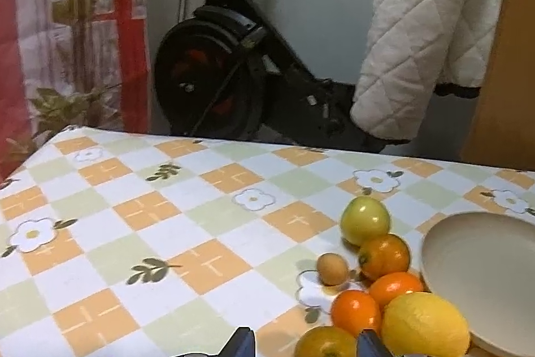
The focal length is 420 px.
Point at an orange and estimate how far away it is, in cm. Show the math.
Location: (356, 311)
Endpoints: (332, 317), (378, 306)
Span in the image = sqrt((378 - 332)^2 + (317 - 306)^2) = 47 px
True span: about 3.4 cm
Distance = focal length * true span / span in the image = 420 * 3.4 / 47 = 30.4 cm
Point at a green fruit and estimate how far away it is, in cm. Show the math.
Location: (365, 219)
Endpoints: (340, 229), (386, 208)
Span in the image = sqrt((386 - 340)^2 + (229 - 208)^2) = 51 px
True span: about 4.5 cm
Distance = focal length * true span / span in the image = 420 * 4.5 / 51 = 37.1 cm
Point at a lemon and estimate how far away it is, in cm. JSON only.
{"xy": [425, 324], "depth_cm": 25.9}
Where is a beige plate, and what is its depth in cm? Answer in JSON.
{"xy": [534, 304], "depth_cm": 33.9}
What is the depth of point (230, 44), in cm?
114.8
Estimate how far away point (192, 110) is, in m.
1.340
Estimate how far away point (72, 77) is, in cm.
84.5
